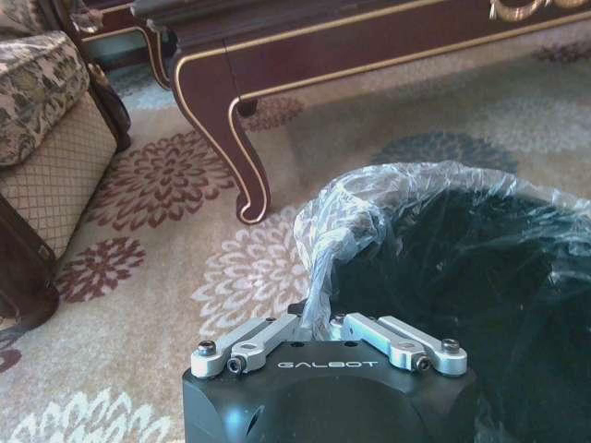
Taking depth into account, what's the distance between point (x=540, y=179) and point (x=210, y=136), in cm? 74.8 cm
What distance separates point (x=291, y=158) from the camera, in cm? 110.7 cm
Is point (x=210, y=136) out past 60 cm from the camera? yes
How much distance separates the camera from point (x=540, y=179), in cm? 82.9 cm
